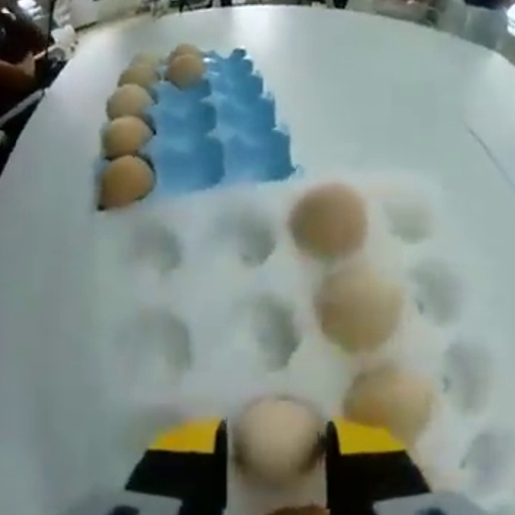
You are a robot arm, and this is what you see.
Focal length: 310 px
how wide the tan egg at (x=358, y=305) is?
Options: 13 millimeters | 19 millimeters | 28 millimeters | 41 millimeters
41 millimeters

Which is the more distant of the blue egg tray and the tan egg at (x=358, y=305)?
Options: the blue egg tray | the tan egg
the blue egg tray

